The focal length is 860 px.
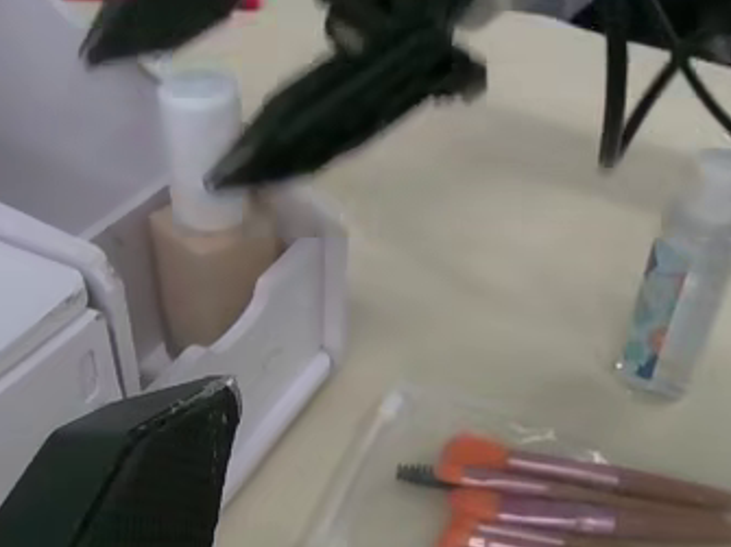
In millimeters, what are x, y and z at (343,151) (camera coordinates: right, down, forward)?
(-6, -38, 270)

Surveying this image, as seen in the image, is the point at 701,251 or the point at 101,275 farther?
the point at 701,251

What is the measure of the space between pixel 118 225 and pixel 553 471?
0.17 metres

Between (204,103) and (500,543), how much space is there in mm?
169

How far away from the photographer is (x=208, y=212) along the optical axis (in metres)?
0.27

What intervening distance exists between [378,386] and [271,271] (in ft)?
0.29

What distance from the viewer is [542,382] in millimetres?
355

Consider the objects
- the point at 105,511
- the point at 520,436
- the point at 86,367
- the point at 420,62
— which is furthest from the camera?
the point at 520,436

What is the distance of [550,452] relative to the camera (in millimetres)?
324

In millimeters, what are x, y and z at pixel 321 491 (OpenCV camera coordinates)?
(-16, 79, 307)

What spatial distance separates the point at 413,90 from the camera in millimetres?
264

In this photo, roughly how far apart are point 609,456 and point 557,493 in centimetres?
3.7

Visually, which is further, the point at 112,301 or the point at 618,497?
the point at 618,497

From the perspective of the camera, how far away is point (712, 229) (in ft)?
0.93

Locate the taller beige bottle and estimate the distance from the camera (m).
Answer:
(201,245), 0.277 m

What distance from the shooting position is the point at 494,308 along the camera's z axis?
1.301ft

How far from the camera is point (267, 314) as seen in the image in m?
0.28

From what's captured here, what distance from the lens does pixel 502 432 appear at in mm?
331
